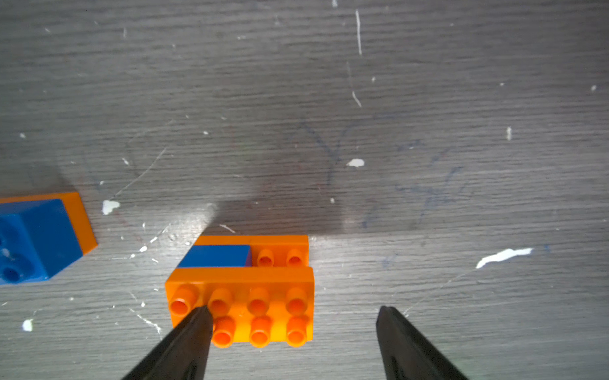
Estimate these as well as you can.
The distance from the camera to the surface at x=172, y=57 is 99 mm.
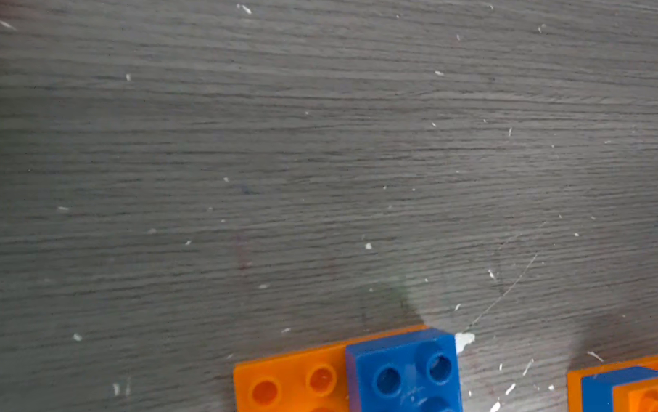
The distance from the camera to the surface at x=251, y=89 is 176 mm.
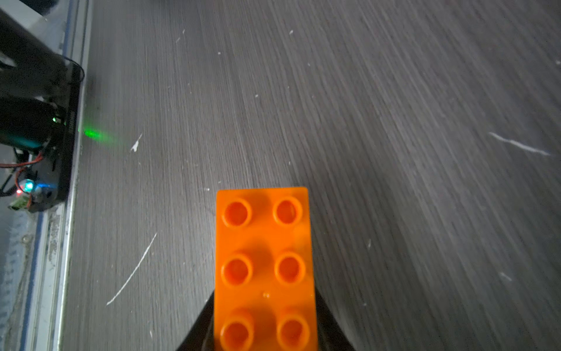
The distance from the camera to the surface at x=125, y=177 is 206 mm.
